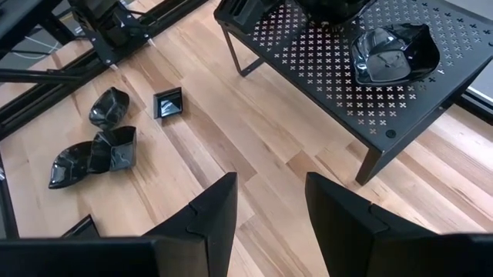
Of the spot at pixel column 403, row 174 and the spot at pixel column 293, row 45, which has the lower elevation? The spot at pixel column 403, row 174
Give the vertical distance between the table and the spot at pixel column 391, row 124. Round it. 14cm
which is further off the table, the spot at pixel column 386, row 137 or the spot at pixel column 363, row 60 The spot at pixel column 363, row 60
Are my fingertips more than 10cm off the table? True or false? True
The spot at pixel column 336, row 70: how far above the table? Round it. 14cm
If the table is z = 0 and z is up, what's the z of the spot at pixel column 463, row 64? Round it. 14cm
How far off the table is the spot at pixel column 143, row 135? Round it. 0cm
